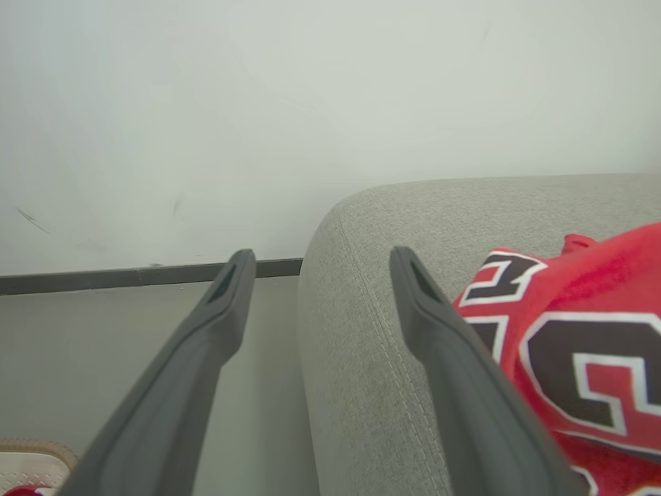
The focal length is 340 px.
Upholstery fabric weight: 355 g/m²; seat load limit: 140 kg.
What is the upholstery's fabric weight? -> 355 g/m²
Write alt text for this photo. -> Two dark gripper fingers reach toward a grey upholstered seat with a red printed cloth on it, beside a pale wall.
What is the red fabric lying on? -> The red fabric is lying on the grey upholstered surface.
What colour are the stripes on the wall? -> The wall has no stripes; it's plain.
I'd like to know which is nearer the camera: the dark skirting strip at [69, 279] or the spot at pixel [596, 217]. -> The nearer one is the spot at pixel [596, 217].
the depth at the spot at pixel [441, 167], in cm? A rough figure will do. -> About 72cm from the camera.
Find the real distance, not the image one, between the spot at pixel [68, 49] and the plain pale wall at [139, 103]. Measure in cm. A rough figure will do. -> Estimated: 12cm.
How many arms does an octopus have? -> An octopus has eight arms.
